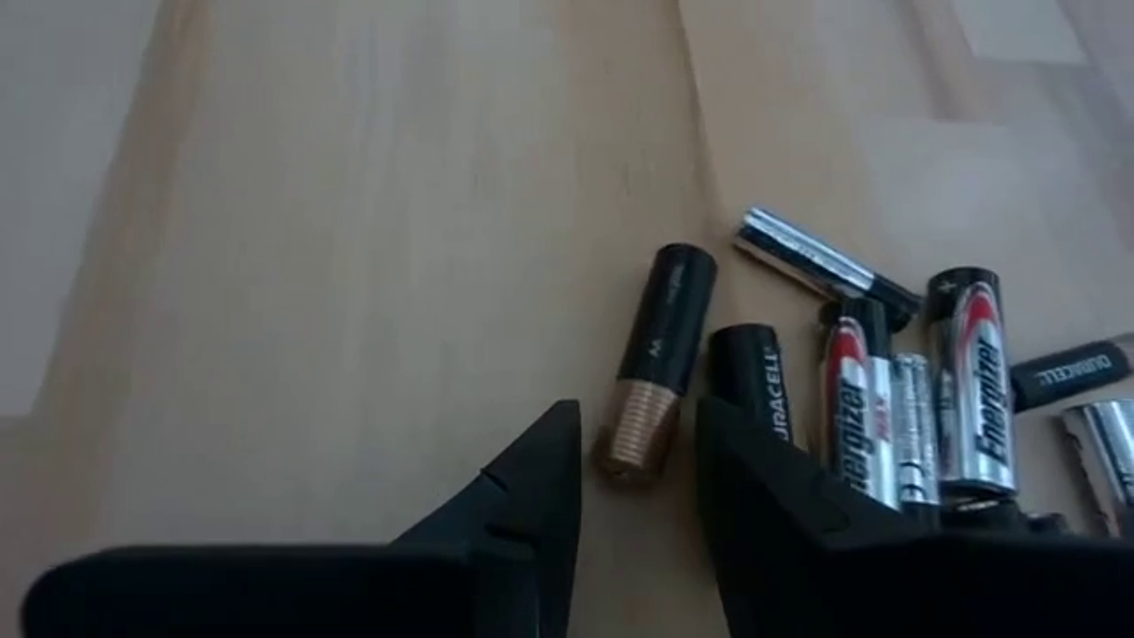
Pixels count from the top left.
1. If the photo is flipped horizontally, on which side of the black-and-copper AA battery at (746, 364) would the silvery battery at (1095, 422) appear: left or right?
left
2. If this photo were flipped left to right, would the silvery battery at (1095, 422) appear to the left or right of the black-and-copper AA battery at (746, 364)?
left
